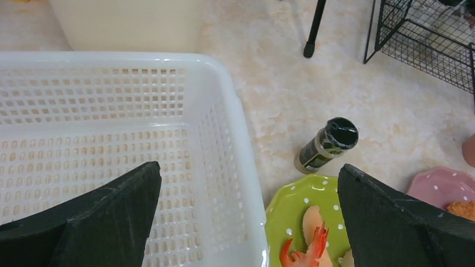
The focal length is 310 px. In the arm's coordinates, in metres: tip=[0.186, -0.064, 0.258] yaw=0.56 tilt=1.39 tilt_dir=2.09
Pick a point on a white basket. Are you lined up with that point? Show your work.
White basket: pixel (82, 75)
Where the gripper would land if it went straight down: (198, 249)
Error right in the image ≈ -0.145 m
Error up in the image ≈ 0.158 m
Image right, in the arm's axes = (cos(yaw), sin(yaw)) = (cos(0.56), sin(0.56)) = (0.847, 0.531)
Image up, in the arm's axes = (-sin(yaw), cos(yaw)) = (-0.531, 0.847)
Move = error right · image right + error up · image up = -0.145 · (0.847, 0.531) + 0.158 · (-0.531, 0.847) = (-0.207, 0.057) m
Goal = tip + move = (0.186, -0.064) + (-0.207, 0.057) = (-0.021, -0.007) m
Length of the move = √((-0.207)² + 0.057²) = 0.215 m
Lined up (within 0.02 m)? 0.215 ≥ 0.02, so no
